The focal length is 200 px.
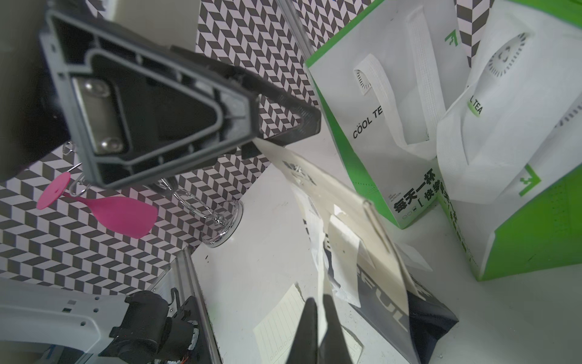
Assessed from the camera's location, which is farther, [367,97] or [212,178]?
[212,178]

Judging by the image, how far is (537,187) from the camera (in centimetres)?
12.4

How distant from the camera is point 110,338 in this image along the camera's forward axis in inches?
12.08

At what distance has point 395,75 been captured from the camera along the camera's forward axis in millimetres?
237

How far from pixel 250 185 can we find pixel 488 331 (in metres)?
0.65

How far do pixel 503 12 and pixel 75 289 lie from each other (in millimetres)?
868

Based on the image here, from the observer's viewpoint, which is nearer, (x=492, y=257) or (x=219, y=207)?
(x=492, y=257)

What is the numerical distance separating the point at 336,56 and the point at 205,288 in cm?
52.4

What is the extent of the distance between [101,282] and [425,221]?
0.79 m

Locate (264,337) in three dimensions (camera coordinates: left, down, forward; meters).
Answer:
(0.067, 0.229, 0.335)

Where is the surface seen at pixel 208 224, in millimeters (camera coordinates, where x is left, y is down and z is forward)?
(291, 102, 613)

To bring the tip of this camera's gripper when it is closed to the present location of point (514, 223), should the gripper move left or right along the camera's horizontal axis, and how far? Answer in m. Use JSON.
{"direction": "right", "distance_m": 0.148}

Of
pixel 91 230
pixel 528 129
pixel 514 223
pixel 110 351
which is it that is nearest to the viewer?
pixel 528 129

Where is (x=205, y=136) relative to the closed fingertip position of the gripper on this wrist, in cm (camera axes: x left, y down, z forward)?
(4.8, -7.2, -0.7)

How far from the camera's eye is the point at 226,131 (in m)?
0.08

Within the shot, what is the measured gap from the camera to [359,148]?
0.855 ft

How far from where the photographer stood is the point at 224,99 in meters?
0.08

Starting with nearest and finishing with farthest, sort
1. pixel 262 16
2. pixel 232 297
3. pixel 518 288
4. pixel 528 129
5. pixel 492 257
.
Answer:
pixel 528 129 < pixel 492 257 < pixel 518 288 < pixel 232 297 < pixel 262 16

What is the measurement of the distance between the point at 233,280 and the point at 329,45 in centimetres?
44.9

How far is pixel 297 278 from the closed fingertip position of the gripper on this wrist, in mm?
298

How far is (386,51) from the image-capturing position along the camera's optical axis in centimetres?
22.8

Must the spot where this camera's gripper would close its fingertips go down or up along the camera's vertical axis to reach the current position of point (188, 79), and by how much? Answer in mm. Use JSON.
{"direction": "up", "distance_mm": 93}

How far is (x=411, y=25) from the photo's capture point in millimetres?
226

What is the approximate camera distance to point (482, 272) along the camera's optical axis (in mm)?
222

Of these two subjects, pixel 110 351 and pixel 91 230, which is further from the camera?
pixel 91 230

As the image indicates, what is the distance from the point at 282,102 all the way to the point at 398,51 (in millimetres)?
175

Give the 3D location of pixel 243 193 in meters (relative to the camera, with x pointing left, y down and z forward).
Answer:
(0.213, 0.017, 0.715)
